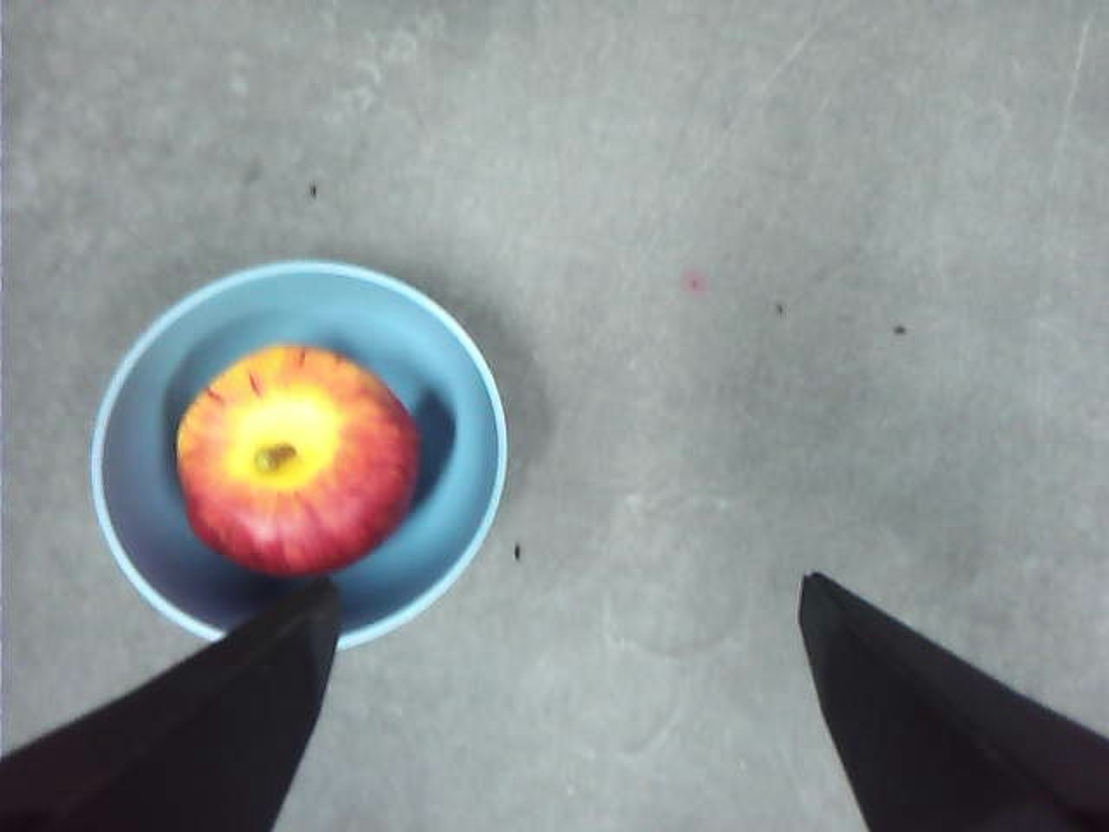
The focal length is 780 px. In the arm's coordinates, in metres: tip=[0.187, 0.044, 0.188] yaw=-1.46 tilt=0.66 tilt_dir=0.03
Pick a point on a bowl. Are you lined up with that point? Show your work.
Bowl: at (453, 371)
Going straight down, the gripper lands at: (538, 626)
Offset right in the image ≈ -0.033 m
Offset up in the image ≈ 0.084 m
Image right, in the arm's axes = (cos(yaw), sin(yaw)) = (cos(-1.46), sin(-1.46)) = (0.111, -0.994)
Image up, in the arm's axes = (-sin(yaw), cos(yaw)) = (0.994, 0.111)
Move = offset right * image right + offset up * image up = -0.033 * (0.111, -0.994) + 0.084 * (0.994, 0.111) = (0.080, 0.042) m
Target = tip + move = (0.187, 0.044) + (0.080, 0.042) = (0.267, 0.086) m
Length of the move = sqrt(0.080^2 + 0.042^2) = 0.090 m
Lined up (within 0.02 m)? 0.090 >= 0.02, so no
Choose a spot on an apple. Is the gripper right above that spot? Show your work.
Apple: at (300, 456)
Going straight down, the gripper lands at: (538, 626)
Offset right in the image ≈ -0.072 m
Offset up in the image ≈ 0.045 m
Image right, in the arm's axes = (cos(yaw), sin(yaw)) = (cos(-1.46), sin(-1.46)) = (0.111, -0.994)
Image up, in the arm's axes = (-sin(yaw), cos(yaw)) = (0.994, 0.111)
Move = offset right * image right + offset up * image up = -0.072 * (0.111, -0.994) + 0.045 * (0.994, 0.111) = (0.037, 0.077) m
Target = tip + move = (0.187, 0.044) + (0.037, 0.077) = (0.224, 0.121) m
Length of the move = sqrt(0.037^2 + 0.077^2) = 0.085 m
Lined up (within 0.02 m)? 0.085 >= 0.02, so no
